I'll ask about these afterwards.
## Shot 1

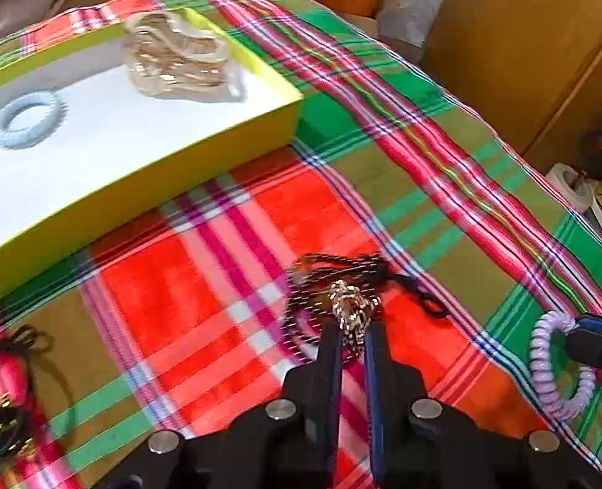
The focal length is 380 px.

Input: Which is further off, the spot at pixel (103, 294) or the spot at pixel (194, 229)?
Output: the spot at pixel (194, 229)
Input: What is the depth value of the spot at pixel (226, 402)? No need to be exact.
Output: 138 millimeters
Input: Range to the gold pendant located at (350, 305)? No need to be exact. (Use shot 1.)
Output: 164 millimeters
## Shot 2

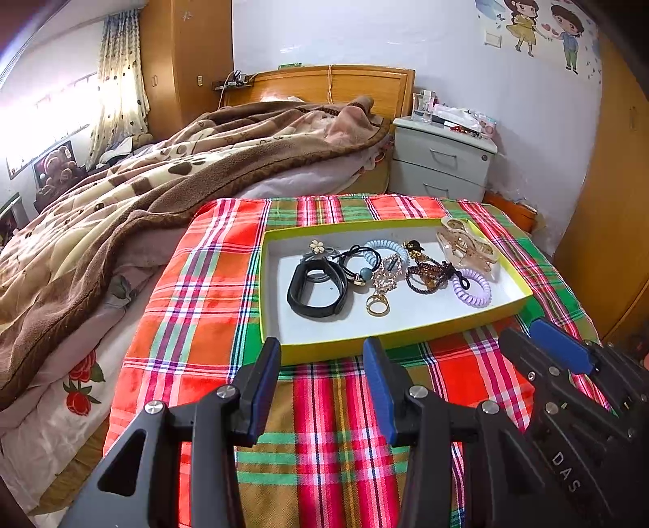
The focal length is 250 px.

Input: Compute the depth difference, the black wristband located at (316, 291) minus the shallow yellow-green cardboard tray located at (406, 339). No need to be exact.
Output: 60 millimeters
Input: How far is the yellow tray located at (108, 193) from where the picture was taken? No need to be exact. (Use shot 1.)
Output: 147 millimeters
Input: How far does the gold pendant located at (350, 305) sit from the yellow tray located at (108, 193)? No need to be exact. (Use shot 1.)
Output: 116 millimeters
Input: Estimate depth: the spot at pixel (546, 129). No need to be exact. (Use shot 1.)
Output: 684 millimeters
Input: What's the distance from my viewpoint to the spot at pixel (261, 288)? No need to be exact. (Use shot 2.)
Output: 224 millimeters
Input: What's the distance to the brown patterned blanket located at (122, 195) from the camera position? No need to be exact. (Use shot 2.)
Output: 564 millimeters
